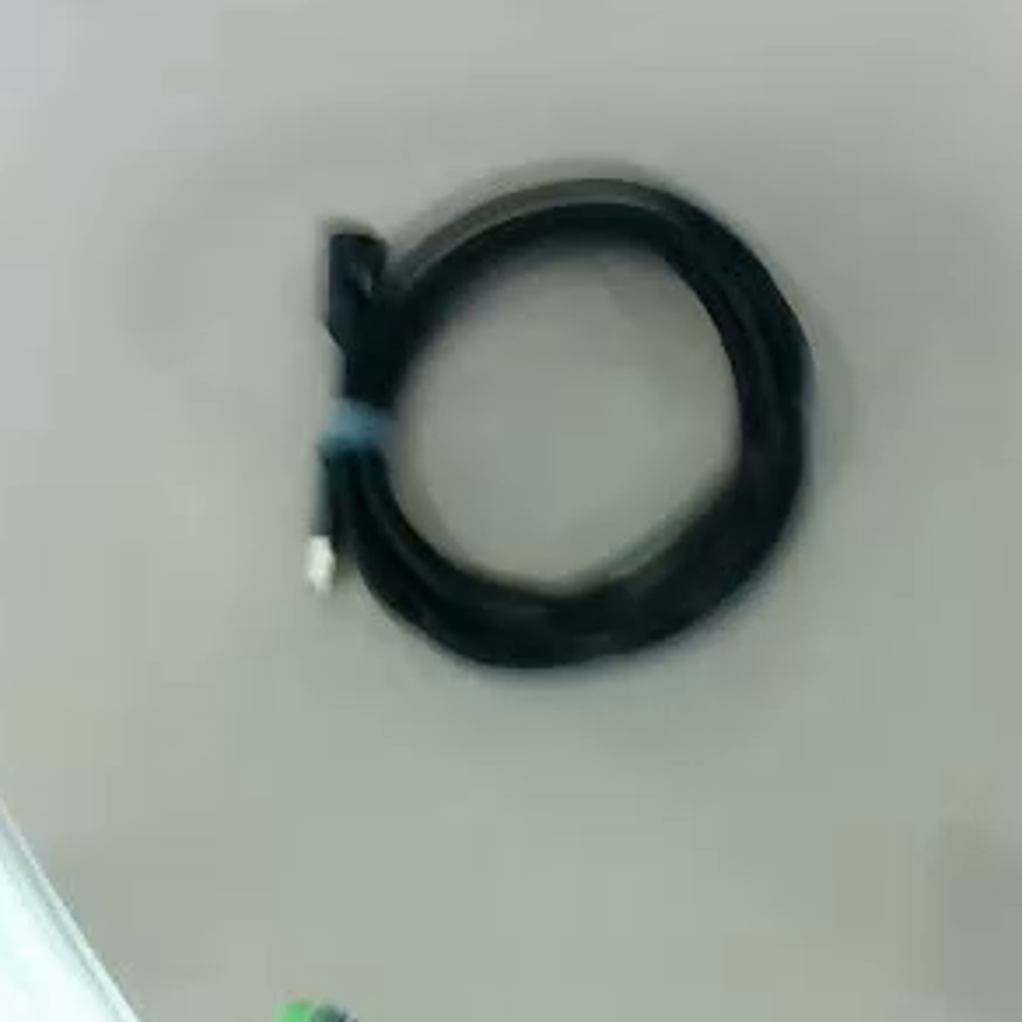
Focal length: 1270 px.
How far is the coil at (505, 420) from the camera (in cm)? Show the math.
True size ≈ 12.6 cm
Opposite edges: (333, 413), (801, 434)
Size in the image = √((801 - 333)² + (434 - 413)²) = 468 px
Depth = focal length · true size / size in the image = 1270 · 12.6 / 468 = 34.2 cm
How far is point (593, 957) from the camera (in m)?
0.329
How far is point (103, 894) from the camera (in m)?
0.347
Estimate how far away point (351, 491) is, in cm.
32.9
